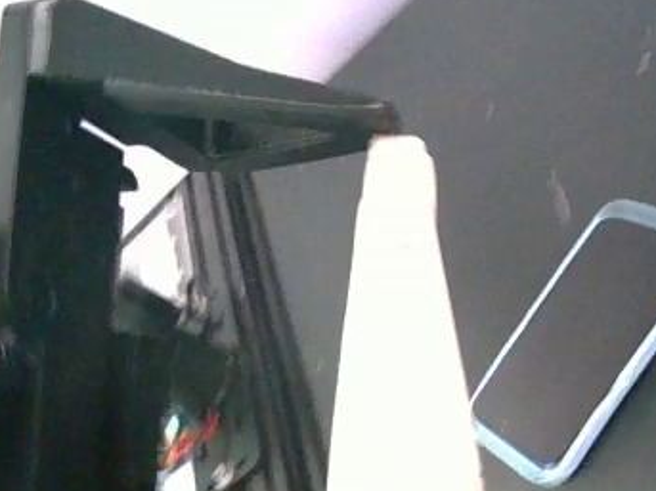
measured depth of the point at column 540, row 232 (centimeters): 46
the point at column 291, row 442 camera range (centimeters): 52
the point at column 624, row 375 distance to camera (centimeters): 36
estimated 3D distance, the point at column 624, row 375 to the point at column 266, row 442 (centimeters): 27
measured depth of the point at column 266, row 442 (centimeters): 53
